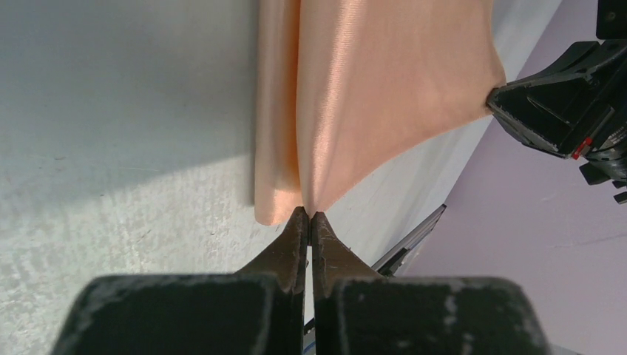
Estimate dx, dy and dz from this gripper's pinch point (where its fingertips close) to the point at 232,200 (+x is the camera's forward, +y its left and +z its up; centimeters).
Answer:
(1.0, 4.0, 0.7)

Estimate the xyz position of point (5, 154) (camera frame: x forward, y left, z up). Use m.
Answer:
(0.081, 0.080, 0.006)

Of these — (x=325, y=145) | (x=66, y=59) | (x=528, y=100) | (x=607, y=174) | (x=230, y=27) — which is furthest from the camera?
(x=607, y=174)

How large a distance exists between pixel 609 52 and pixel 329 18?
0.289 metres

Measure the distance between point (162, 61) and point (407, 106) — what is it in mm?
151

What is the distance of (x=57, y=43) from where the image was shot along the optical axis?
0.077m

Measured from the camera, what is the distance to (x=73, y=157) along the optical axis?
0.093 m

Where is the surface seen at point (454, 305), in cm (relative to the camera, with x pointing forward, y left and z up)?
(3.2, -1.4, -1.3)

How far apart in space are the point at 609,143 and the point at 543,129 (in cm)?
6.2

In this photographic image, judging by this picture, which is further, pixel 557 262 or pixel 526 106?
pixel 557 262

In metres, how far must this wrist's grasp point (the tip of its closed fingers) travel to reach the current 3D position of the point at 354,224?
0.184

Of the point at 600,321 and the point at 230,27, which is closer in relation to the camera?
the point at 230,27

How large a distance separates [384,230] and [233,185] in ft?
1.063

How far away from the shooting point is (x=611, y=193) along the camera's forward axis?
22.40 inches

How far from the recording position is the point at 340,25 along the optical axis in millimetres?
107

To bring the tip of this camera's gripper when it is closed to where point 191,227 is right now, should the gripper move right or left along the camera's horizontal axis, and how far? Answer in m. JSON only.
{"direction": "left", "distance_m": 0.056}

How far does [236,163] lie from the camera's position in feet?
0.482

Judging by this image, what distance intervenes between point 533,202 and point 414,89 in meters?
0.609

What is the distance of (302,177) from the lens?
136mm

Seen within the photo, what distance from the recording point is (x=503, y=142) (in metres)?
0.664

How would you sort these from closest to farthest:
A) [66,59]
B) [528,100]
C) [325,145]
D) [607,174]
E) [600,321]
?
[66,59] → [325,145] → [528,100] → [607,174] → [600,321]

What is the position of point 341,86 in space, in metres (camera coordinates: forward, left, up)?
(0.124, -0.010, 0.036)

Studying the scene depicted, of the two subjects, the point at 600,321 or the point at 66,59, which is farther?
the point at 600,321

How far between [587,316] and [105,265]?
2.821 feet

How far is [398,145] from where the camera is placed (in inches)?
8.74

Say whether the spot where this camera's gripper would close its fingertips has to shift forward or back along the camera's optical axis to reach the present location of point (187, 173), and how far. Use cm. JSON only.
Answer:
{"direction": "back", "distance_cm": 2.1}

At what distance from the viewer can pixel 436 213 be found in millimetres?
728
